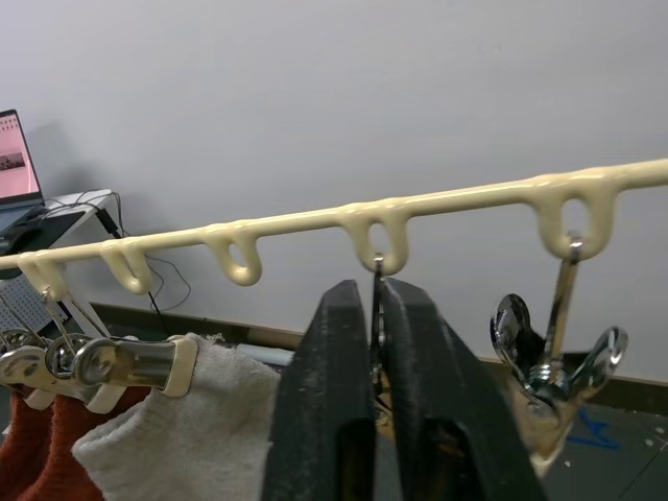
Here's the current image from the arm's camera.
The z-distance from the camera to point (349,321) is 8 centimeters.
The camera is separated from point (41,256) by 14 centimeters.
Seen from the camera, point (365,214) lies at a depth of 11 centimeters.
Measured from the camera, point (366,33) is 72 centimeters away.
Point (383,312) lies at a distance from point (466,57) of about 72 centimeters.
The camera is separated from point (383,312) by 9 centimeters.
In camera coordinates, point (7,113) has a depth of 95 centimeters.
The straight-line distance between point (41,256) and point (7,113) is 110 centimeters.
